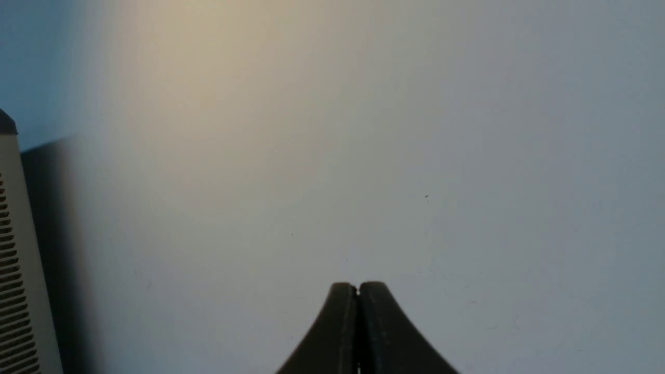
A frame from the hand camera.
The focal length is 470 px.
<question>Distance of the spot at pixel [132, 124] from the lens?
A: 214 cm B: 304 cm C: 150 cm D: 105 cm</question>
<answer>D: 105 cm</answer>
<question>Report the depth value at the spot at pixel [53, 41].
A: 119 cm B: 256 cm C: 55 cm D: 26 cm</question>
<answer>A: 119 cm</answer>
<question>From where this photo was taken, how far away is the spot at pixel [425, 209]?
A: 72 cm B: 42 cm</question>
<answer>A: 72 cm</answer>
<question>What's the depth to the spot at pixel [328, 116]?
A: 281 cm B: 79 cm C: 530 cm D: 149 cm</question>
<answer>B: 79 cm</answer>
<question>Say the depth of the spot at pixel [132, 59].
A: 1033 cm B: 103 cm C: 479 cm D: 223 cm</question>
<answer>B: 103 cm</answer>
